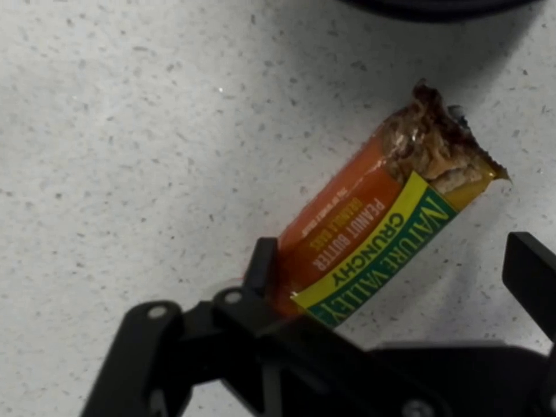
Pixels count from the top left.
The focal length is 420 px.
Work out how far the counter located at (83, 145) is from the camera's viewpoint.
The counter located at (83, 145) lies at roughly 6.5 inches from the camera.
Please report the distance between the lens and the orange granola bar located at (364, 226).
The orange granola bar located at (364, 226) lies at roughly 6.1 inches from the camera.
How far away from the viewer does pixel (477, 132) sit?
Pixel (477, 132) is at a depth of 6.6 inches.
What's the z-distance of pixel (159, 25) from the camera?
The z-distance from the camera to pixel (159, 25) is 5.9 inches.
